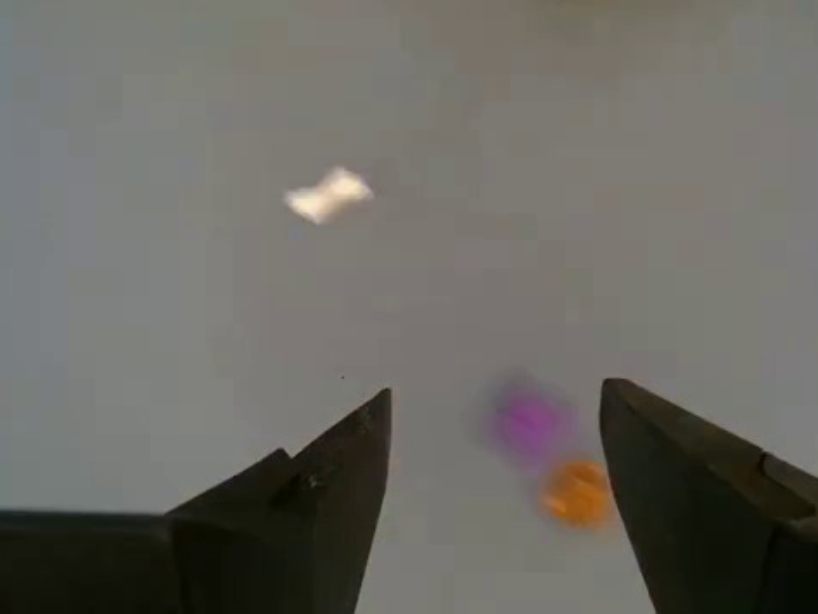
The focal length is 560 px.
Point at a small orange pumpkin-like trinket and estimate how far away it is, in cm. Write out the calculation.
Pixel: (578, 492)
Opposite edges: (577, 462), (577, 526)
Span in pixels = 526 − 462 = 64 px
Physical span ≈ 2.3 cm
Depth = focal length × physical span ÷ span in pixels = 560 × 2.3 ÷ 64 = 20.1 cm
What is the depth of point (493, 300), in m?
0.211
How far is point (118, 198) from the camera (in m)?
0.205
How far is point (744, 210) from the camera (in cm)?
22.2
